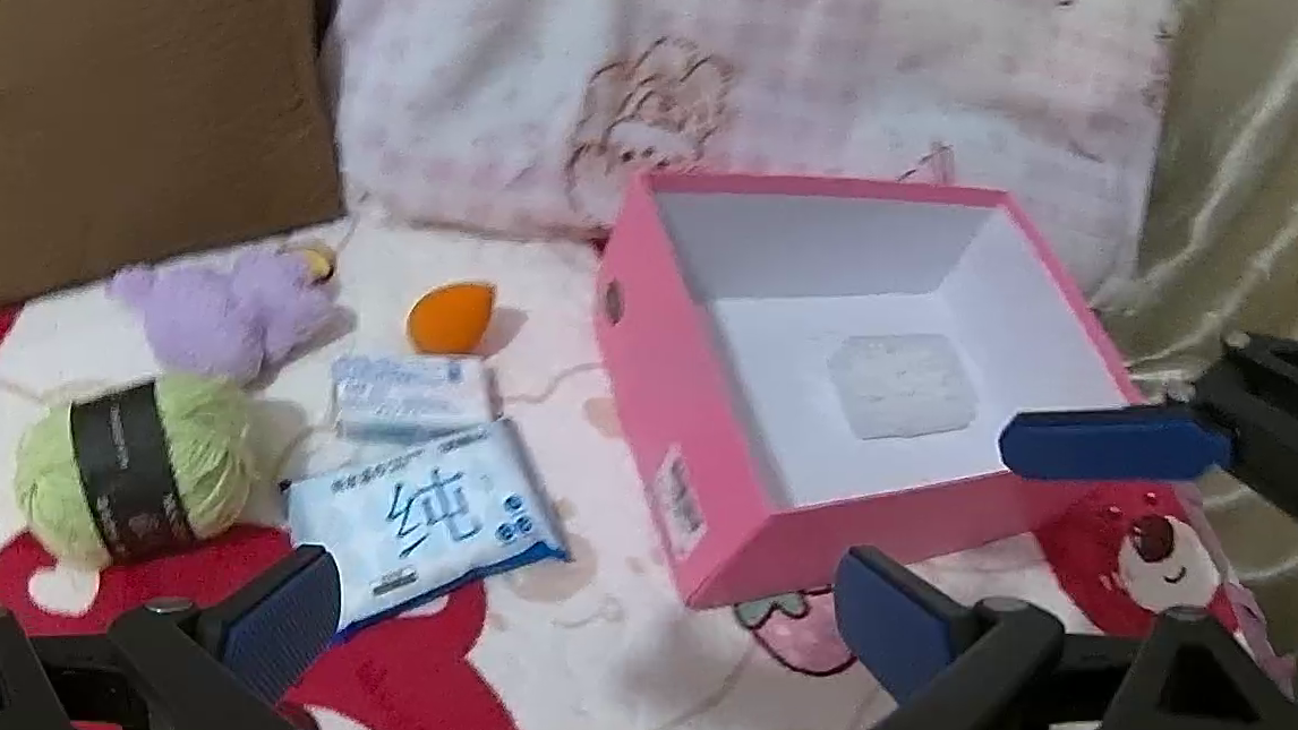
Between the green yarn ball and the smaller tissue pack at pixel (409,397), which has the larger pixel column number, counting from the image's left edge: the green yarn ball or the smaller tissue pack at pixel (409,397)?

The smaller tissue pack

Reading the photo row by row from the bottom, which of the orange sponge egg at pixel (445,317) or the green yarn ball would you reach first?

The green yarn ball

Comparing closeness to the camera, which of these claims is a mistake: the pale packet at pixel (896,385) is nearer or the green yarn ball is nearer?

The pale packet is nearer

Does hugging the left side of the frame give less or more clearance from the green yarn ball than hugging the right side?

Less

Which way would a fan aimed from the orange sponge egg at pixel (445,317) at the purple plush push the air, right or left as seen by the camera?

Left

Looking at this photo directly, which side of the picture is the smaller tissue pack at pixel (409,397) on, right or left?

Left

